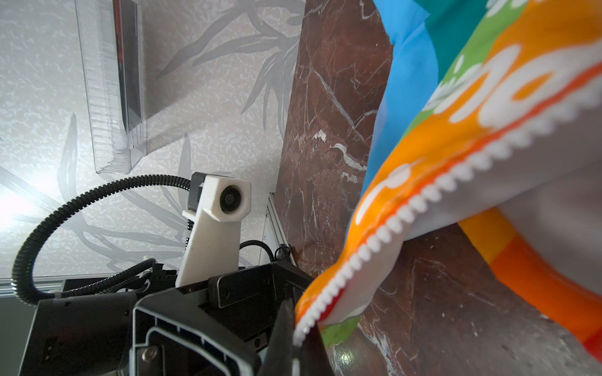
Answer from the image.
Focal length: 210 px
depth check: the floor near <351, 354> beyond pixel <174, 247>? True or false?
false

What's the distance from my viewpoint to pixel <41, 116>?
46.1 centimetres

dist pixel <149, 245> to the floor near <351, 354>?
65.0 centimetres

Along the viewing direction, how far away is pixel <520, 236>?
10.4 centimetres

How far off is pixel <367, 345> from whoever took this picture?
21.1 centimetres

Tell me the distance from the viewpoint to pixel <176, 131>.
54.1 centimetres

